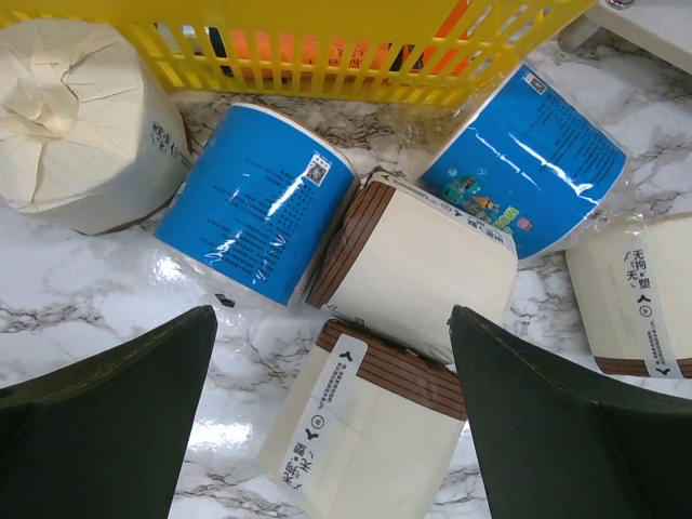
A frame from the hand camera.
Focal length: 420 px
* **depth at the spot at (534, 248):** 29.7 cm
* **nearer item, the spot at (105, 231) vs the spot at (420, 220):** the spot at (420, 220)
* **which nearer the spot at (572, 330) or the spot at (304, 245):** the spot at (304, 245)
